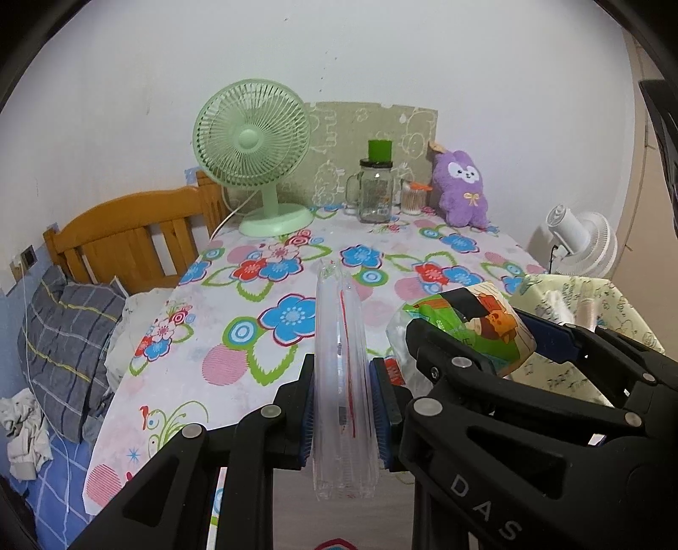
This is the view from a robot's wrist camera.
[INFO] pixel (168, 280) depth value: 73.0cm.
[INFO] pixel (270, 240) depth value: 50.4cm.
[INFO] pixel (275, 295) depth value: 35.9cm.
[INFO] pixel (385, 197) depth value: 52.6cm.
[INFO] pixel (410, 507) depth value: 14.5cm.
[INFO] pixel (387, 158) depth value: 48.5cm.
